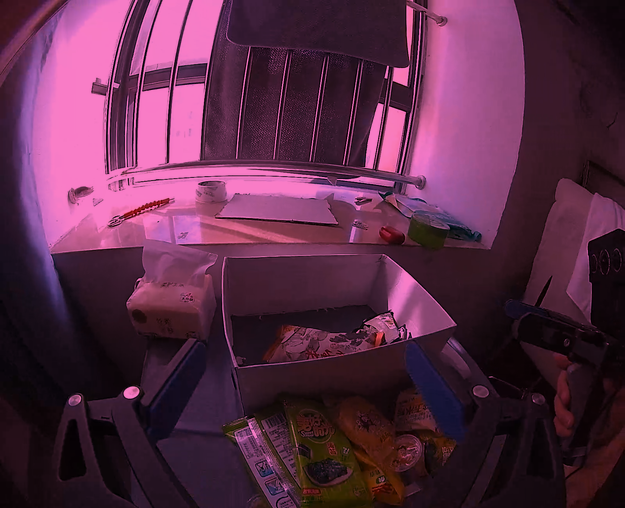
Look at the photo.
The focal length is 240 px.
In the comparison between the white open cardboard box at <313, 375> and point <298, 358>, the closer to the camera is the white open cardboard box at <313, 375>.
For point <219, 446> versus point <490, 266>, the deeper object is point <490, 266>.
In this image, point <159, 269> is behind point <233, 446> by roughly 11.8 cm.
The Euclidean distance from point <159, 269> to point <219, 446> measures 28.0 cm.
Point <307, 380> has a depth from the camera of 22.6 cm.
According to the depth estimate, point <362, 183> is 95.4 cm from the camera.
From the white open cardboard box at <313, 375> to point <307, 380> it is 0.8 cm.
